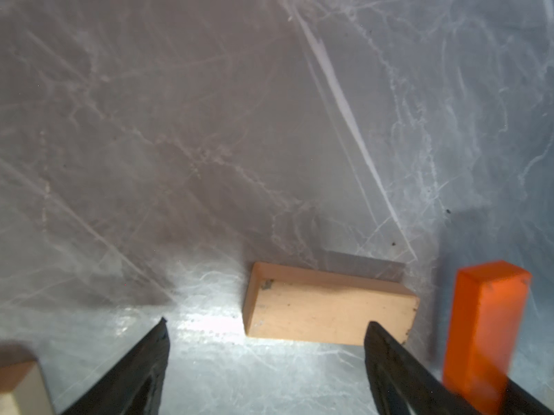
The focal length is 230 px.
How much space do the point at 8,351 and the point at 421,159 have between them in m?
0.21

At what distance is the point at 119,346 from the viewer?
105 millimetres

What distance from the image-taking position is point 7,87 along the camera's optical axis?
0.254 feet

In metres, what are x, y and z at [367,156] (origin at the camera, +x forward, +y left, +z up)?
(0.118, -0.045, 0.024)

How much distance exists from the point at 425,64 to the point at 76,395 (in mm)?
221

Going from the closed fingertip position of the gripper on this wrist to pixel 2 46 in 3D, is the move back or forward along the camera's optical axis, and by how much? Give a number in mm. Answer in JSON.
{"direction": "back", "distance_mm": 21}

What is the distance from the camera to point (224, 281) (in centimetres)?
11.2

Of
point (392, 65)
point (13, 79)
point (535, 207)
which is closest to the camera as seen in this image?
point (13, 79)

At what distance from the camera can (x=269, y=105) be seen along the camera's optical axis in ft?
0.33

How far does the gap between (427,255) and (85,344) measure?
0.590 feet

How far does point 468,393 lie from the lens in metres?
0.13

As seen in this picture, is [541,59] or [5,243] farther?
[541,59]

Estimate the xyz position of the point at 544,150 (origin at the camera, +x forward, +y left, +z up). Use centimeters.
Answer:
(14.8, -16.4, 3.3)

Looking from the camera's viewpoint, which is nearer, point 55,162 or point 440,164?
point 55,162

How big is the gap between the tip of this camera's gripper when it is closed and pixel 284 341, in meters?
0.04

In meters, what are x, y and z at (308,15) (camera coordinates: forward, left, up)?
(0.098, -0.013, 0.077)

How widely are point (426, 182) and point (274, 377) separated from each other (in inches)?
5.12

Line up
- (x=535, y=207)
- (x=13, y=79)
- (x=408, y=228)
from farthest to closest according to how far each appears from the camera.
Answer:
1. (x=535, y=207)
2. (x=408, y=228)
3. (x=13, y=79)

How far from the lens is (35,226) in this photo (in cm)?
8.7

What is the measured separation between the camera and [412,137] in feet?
0.40

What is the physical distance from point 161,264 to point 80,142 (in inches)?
2.18

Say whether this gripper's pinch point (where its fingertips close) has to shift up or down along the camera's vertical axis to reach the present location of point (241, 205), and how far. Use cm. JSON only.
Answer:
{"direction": "up", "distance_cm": 5.0}

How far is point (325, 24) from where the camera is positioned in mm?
101

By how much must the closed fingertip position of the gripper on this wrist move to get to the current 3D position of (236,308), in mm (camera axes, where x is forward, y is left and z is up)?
(20, 17, 2)

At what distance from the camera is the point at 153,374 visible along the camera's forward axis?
79 millimetres

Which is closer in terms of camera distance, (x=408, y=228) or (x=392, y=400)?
(x=392, y=400)

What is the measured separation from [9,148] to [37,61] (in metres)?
0.03
